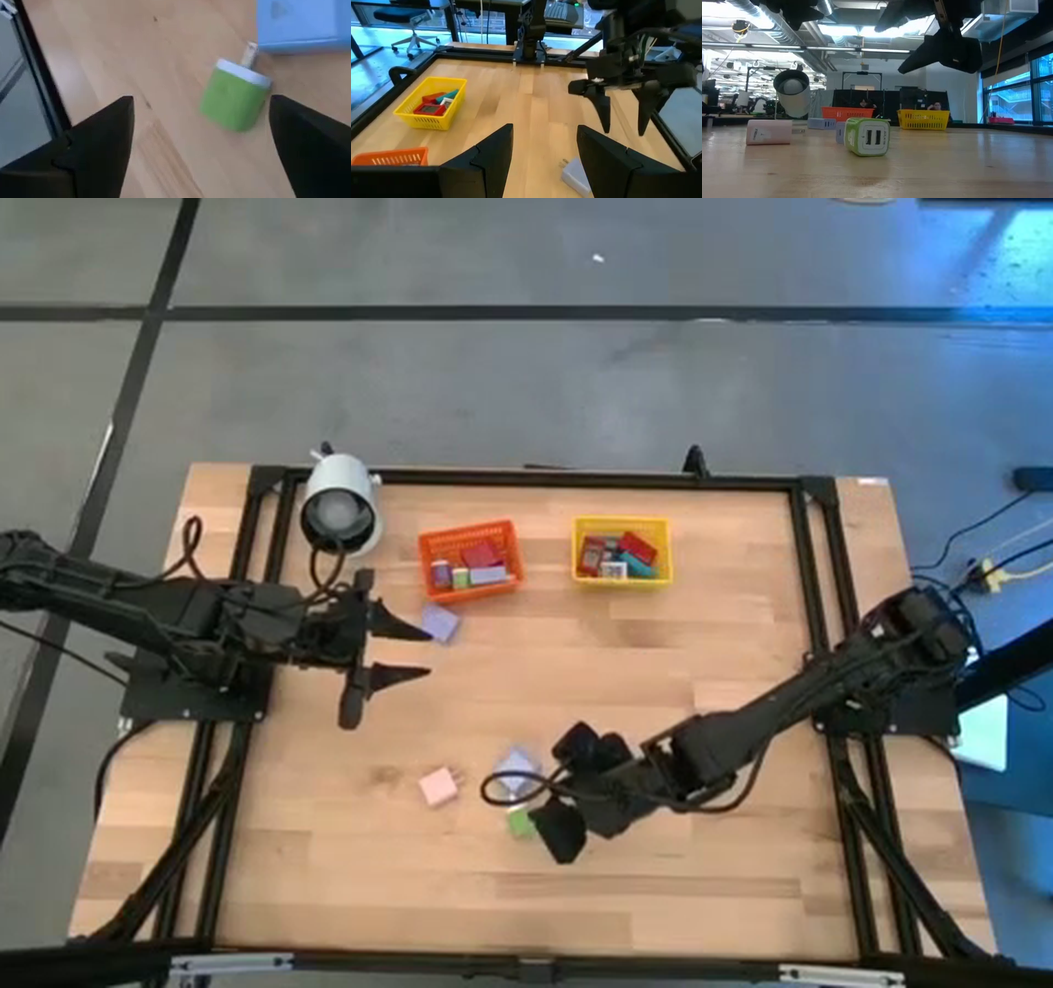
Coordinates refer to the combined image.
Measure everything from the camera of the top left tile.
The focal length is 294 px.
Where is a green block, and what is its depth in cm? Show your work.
Location: (235, 93)
Opposite edges: (221, 125), (248, 68)
Apparent span = √((248 − 221)² + (125 − 68)²) = 63 px
Actual span ≈ 3.9 cm
Depth = focal length × actual span ÷ apparent span = 294 × 3.9 ÷ 63 = 18.2 cm
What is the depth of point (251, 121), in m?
0.19
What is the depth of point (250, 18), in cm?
21.5
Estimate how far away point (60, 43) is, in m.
0.34
